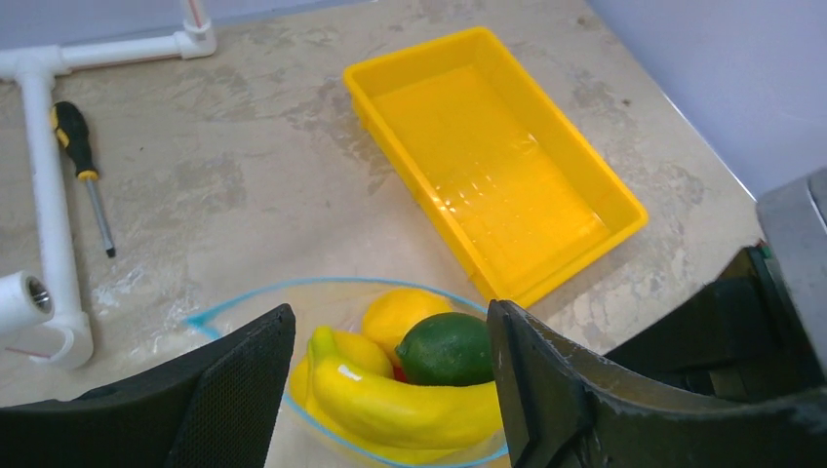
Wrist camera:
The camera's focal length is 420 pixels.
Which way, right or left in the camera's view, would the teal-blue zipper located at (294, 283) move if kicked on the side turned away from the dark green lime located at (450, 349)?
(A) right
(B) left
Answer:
(A) right
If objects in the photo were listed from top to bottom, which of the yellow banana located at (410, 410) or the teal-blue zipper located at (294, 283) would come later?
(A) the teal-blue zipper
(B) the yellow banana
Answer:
(B) the yellow banana
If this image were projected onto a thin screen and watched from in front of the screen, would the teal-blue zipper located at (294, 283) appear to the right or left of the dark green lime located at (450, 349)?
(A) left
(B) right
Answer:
(A) left
